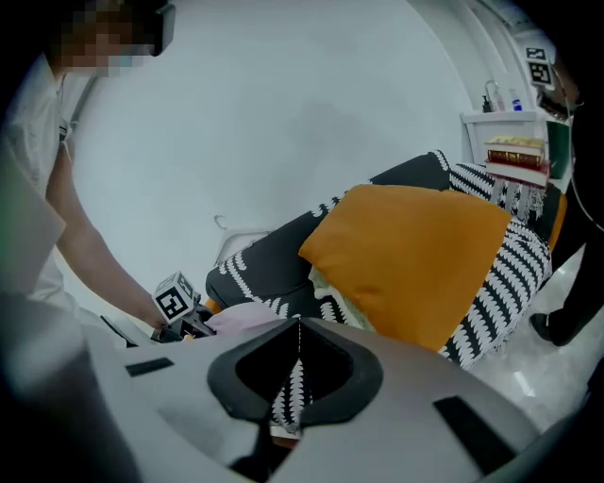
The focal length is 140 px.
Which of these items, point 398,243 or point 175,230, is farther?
point 175,230

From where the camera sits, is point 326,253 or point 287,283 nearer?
point 326,253

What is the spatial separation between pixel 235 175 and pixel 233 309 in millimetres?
570

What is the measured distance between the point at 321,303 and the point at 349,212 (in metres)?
0.364

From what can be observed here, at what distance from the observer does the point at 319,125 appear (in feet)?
1.684

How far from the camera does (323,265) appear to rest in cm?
41.4

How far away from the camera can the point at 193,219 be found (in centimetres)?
65.9

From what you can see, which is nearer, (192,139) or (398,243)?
(398,243)

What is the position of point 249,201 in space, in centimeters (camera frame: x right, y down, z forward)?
(-25.2, -20.5, 64.5)

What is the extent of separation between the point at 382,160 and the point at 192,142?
0.916 meters

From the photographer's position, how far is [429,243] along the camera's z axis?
0.202 m

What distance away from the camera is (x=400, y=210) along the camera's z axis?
0.917 feet

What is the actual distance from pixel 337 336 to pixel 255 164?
685mm

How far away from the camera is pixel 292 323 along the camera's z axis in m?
0.097

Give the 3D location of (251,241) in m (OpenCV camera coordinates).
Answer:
(-0.267, -0.012, 0.726)

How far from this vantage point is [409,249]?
22.3 centimetres

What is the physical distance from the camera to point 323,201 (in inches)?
25.96

